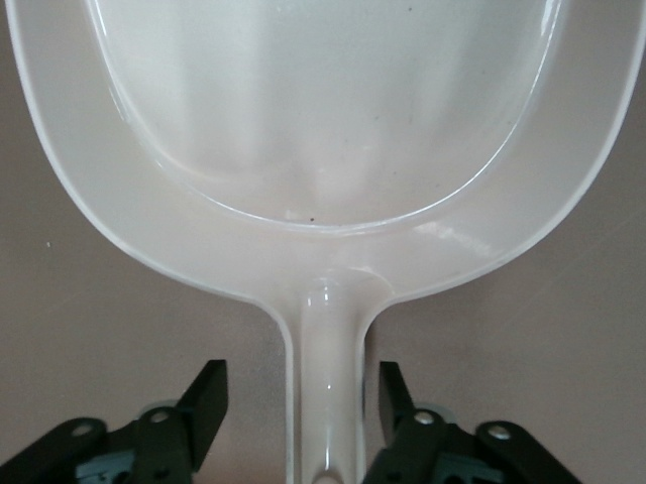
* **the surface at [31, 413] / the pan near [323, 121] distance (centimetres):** 24.7
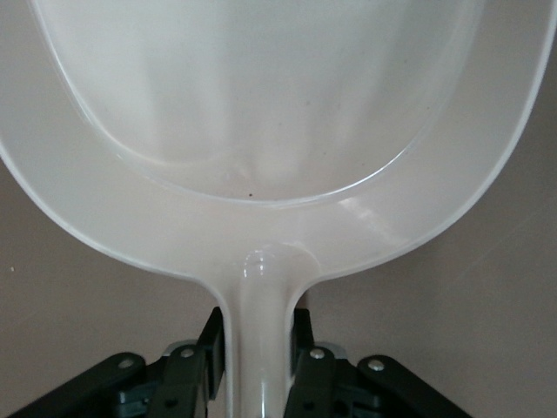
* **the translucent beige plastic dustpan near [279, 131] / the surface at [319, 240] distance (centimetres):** 6.1
